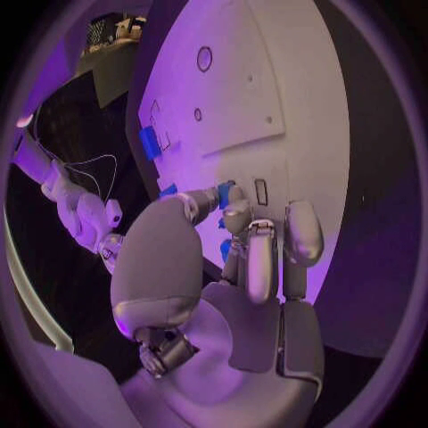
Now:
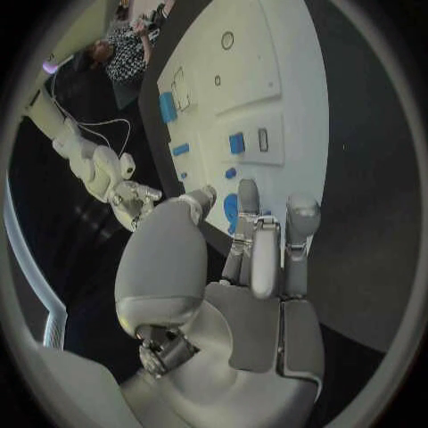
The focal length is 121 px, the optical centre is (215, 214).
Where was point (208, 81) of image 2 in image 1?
[187, 115]
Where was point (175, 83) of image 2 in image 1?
[153, 117]
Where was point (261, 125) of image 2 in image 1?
[259, 173]
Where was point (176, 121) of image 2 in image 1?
[162, 159]
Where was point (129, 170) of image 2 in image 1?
[116, 219]
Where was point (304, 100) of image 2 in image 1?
[316, 139]
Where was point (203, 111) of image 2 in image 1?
[187, 150]
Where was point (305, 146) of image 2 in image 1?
[316, 199]
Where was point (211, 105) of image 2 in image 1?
[195, 145]
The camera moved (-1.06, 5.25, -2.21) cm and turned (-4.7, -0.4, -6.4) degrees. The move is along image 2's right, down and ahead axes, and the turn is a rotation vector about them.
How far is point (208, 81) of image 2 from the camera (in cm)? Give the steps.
In image 1: (187, 115)
Lens distortion: too large to triangulate
Depth by eye ~ 14.8 cm
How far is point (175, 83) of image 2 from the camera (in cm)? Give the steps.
In image 1: (153, 117)
Lens distortion: too large to triangulate
Depth by eye ~ 18.8 cm
